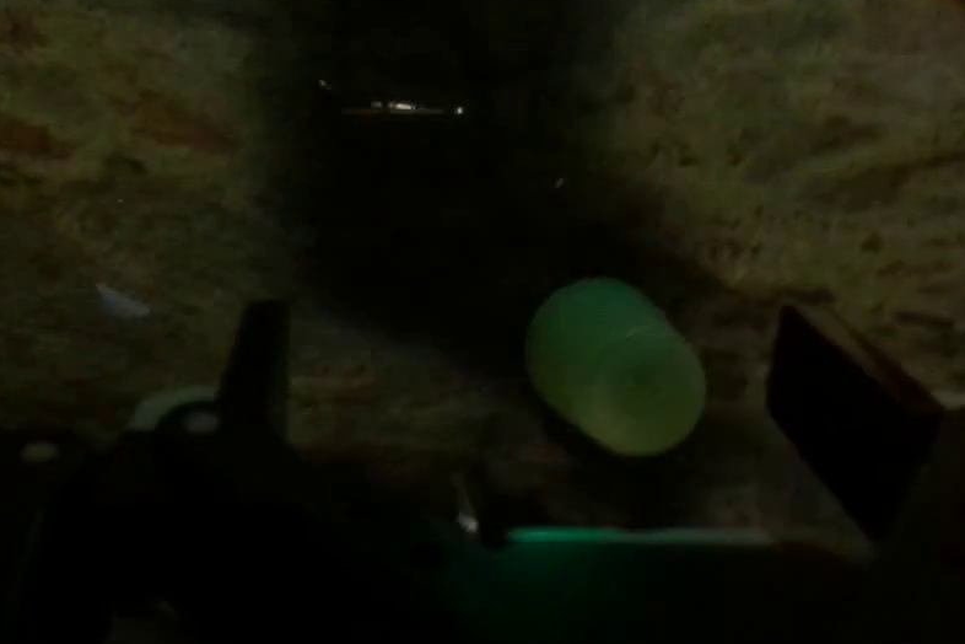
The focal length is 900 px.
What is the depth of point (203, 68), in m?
0.465
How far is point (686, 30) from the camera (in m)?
0.461
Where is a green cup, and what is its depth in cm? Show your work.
Location: (620, 370)
Endpoints: (564, 420), (666, 317)
Size in the image = √((666 − 564)² + (420 − 317)²) = 145 px
Real size ≈ 6.8 cm
Depth = focal length × real size ÷ size in the image = 900 × 6.8 ÷ 145 = 42.2 cm
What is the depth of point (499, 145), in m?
0.468
